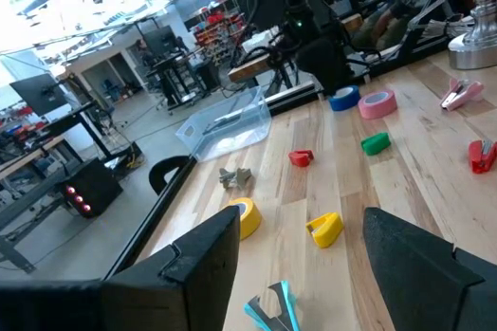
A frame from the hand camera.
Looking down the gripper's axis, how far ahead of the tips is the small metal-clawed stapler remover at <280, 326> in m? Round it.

Roughly 0.10 metres

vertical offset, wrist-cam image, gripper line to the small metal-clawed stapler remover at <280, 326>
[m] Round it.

Down by 0.15 metres

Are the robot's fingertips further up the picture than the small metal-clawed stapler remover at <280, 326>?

Yes

